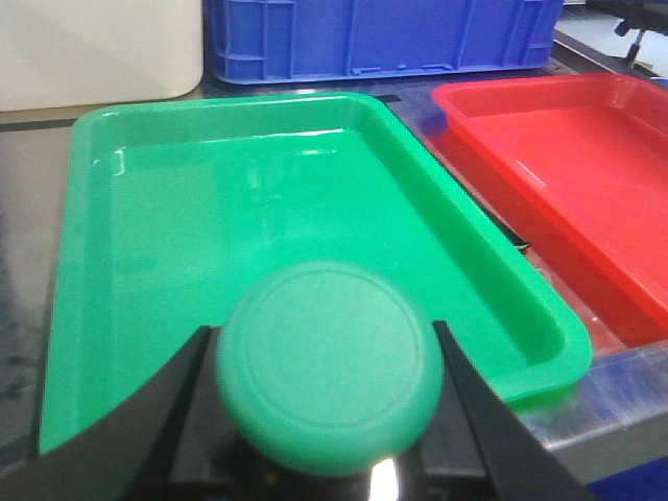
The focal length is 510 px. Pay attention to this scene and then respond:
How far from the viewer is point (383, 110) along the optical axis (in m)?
0.458

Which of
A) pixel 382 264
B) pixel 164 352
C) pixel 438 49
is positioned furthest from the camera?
pixel 438 49

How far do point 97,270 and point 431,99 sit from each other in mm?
392

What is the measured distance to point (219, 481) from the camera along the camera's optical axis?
0.268ft

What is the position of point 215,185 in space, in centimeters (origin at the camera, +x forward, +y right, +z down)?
(39.9, -8.2, -3.3)

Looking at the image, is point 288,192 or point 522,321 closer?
point 522,321

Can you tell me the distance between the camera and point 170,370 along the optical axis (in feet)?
0.310

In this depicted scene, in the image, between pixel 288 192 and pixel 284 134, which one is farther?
pixel 284 134

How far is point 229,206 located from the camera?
0.379 metres

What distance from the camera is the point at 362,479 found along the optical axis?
0.252 feet

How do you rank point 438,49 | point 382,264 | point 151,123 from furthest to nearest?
point 438,49
point 151,123
point 382,264

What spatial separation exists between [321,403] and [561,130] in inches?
20.27

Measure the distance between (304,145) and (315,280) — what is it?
0.373 metres

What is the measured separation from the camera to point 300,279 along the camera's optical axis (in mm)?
91

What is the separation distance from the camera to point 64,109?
47.0 centimetres

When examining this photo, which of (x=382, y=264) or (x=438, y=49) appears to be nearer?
(x=382, y=264)

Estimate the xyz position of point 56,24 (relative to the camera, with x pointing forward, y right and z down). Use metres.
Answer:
(0.422, -0.215, -0.166)

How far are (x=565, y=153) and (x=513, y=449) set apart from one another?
462 millimetres

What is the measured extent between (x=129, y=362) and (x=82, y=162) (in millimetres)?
161

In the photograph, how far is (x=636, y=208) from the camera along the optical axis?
41.7cm

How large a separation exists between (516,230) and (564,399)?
0.155 m

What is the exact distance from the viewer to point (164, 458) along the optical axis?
0.078 metres

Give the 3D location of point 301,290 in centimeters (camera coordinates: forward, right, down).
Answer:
(9.0, -0.4, 1.1)
